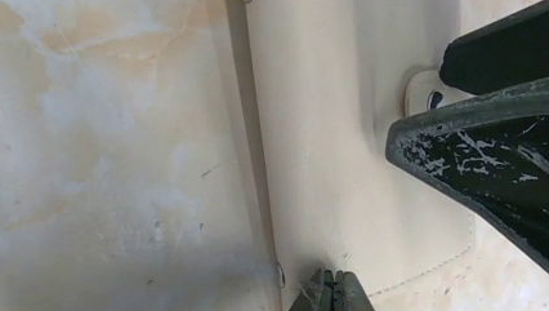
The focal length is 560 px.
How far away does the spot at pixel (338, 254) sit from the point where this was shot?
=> roughly 147 mm
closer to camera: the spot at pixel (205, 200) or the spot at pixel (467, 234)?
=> the spot at pixel (205, 200)
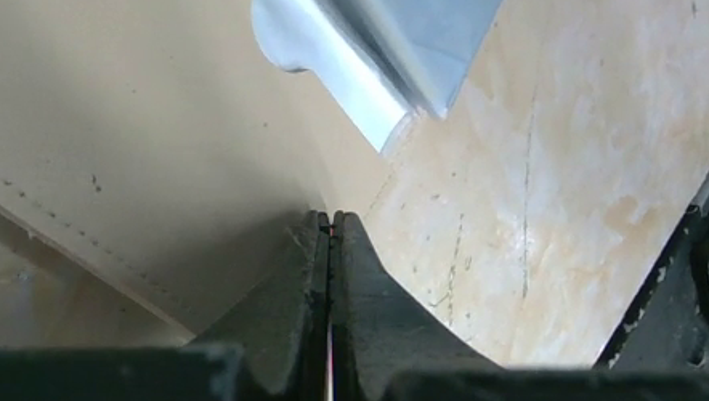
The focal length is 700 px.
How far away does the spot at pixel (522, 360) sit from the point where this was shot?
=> roughly 236 mm
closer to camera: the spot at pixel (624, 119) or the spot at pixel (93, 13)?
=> the spot at pixel (93, 13)
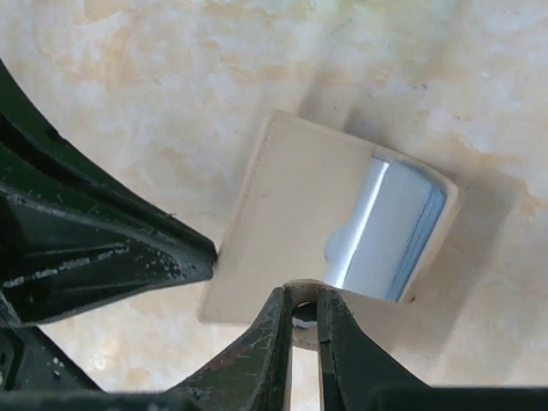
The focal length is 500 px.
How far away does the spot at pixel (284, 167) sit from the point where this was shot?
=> roughly 215 mm
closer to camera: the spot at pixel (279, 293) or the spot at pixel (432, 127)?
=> the spot at pixel (279, 293)
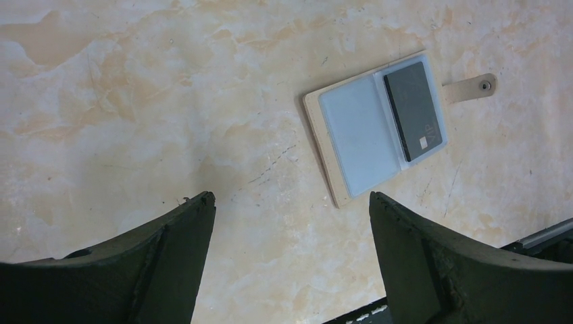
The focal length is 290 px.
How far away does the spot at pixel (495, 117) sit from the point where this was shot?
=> roughly 348 mm
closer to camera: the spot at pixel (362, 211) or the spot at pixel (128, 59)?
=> the spot at pixel (128, 59)
